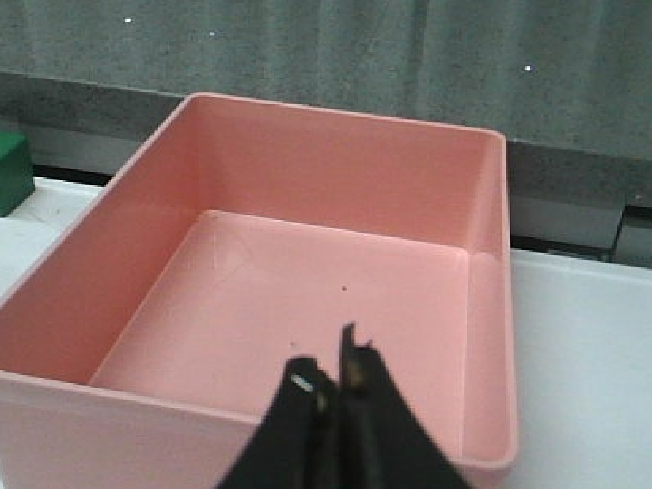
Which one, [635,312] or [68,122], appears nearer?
[635,312]

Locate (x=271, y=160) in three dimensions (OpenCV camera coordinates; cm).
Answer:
(-4.2, -6.4, 59.5)

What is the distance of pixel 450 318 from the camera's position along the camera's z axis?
53.3 centimetres

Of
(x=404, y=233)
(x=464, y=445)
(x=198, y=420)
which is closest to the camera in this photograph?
(x=198, y=420)

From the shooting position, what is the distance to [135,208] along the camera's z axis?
1.608 feet

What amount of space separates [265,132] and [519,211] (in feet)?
0.685

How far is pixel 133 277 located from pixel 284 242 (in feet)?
0.435

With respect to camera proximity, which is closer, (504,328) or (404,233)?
(504,328)

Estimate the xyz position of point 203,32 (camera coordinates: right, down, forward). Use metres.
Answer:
(-0.116, -0.201, 0.729)

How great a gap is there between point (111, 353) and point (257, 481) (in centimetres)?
41.8

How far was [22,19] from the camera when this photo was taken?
72.4cm

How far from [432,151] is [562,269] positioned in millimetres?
138

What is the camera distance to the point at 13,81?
618 mm

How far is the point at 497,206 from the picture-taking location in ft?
1.616

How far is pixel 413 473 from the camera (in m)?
0.082

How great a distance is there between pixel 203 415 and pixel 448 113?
371mm

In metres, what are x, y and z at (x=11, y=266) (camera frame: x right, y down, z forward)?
(-0.223, 0.015, 0.557)

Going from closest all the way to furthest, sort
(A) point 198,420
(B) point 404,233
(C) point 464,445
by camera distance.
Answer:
(A) point 198,420 < (C) point 464,445 < (B) point 404,233

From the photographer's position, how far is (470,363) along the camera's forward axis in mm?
473

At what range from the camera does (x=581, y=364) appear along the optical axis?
20.04 inches

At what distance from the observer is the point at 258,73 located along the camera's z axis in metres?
0.650

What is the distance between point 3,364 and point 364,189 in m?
0.305

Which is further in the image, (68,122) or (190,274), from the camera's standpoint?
(68,122)
